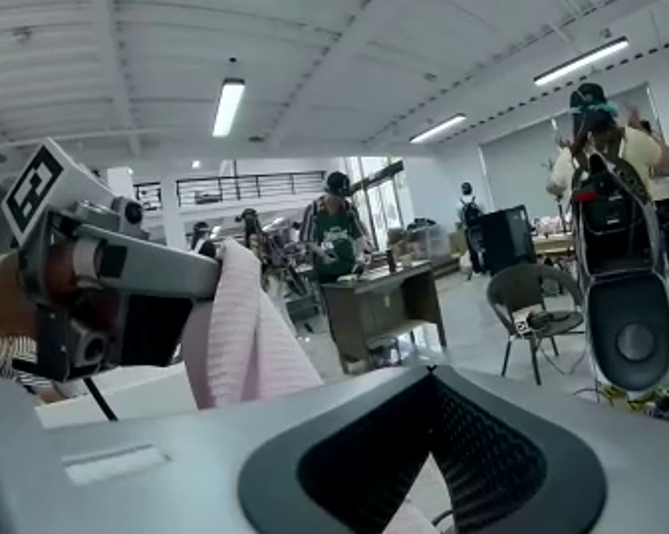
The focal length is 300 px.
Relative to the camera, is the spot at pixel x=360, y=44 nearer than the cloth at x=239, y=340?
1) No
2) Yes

1

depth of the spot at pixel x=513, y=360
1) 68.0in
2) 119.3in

1

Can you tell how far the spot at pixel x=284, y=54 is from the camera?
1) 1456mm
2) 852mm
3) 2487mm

3

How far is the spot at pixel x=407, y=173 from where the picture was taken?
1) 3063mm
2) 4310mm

2

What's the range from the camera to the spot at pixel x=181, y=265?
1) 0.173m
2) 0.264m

1

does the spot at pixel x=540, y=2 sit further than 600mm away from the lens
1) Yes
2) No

1

